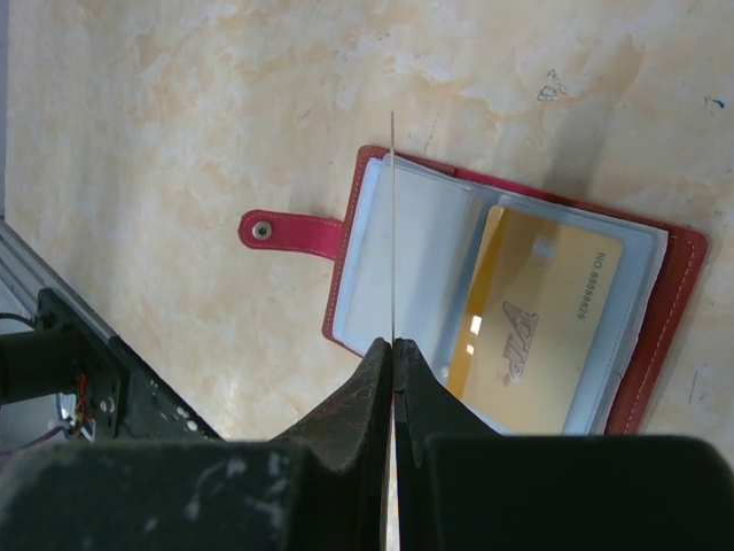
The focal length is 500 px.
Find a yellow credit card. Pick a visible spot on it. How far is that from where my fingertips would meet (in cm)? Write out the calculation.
Where the fingertips would meet: pixel (396, 347), depth ≈ 14.9 cm
Yellow credit card: pixel (546, 261), depth ≈ 18.6 cm
Forward = object depth - fingertip depth = 18.6 - 14.9 = 3.7 cm
Right of the fingertips ≈ 5.5 cm
Down from the fingertips ≈ -2.7 cm
Total distance = sqrt(forward^2 + right^2 + down^2) = sqrt(3.7^2 + 5.5^2 + (-2.7)^2) = 7.2 cm
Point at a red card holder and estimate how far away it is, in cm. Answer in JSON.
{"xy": [272, 230], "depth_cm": 25.4}
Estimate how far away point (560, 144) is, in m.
0.191
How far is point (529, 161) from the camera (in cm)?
19.8
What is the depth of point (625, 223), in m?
0.169
